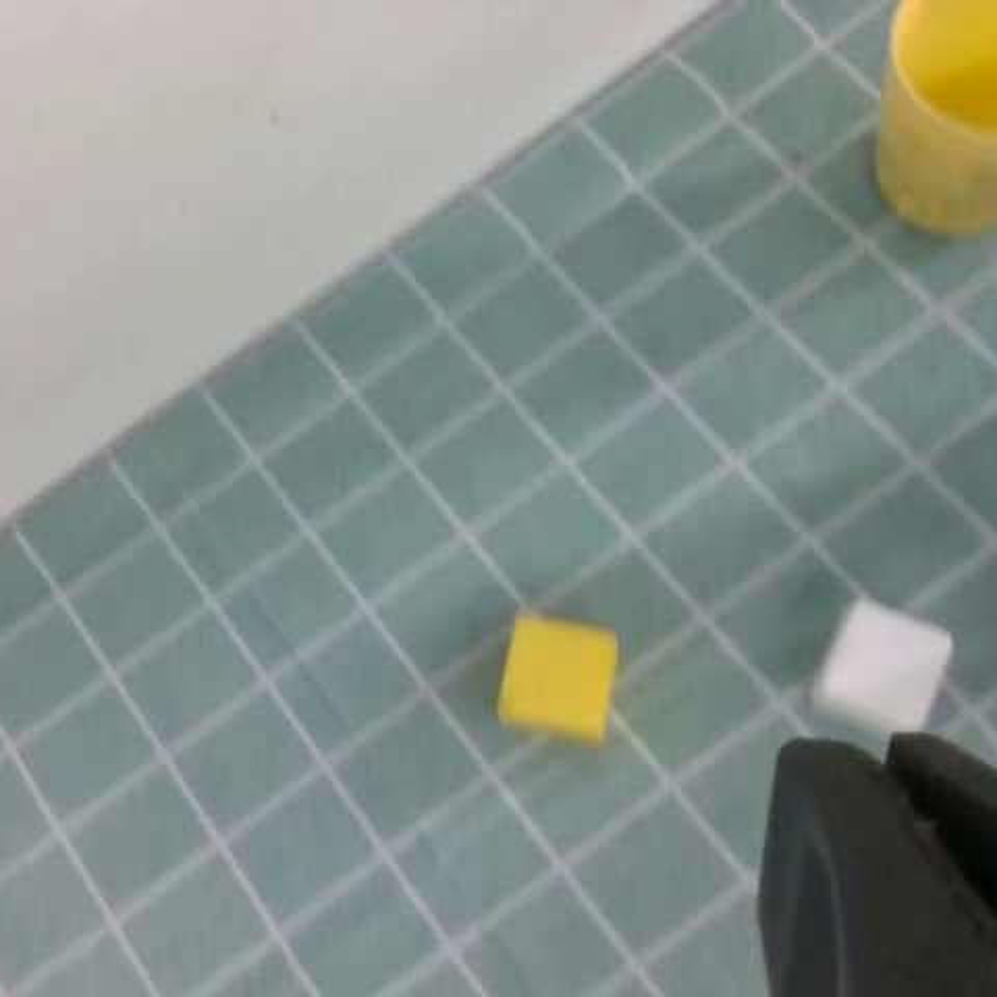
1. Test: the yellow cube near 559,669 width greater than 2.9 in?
no
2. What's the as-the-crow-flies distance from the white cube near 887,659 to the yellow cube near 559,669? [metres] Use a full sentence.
The real-world distance between the white cube near 887,659 and the yellow cube near 559,669 is approximately 0.107 m.
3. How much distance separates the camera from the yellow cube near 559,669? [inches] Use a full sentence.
The camera sees the yellow cube near 559,669 at a depth of 17.0 in.
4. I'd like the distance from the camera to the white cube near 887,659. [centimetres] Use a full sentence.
The white cube near 887,659 appears at a camera distance of 42.2 cm.
